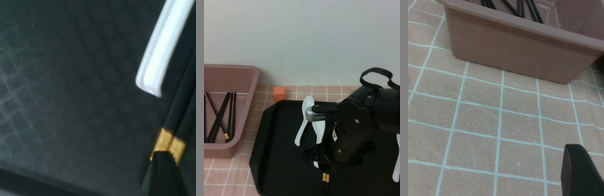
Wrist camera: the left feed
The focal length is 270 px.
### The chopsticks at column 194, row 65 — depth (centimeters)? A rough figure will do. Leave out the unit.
16

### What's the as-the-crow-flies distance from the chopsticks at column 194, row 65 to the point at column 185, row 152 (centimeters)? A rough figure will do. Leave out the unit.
5

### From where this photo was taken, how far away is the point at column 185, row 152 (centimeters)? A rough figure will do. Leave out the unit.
17

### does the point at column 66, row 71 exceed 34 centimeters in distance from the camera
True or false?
false

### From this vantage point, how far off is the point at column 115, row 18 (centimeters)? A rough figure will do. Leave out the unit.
16

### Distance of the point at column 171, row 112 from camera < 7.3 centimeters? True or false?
false

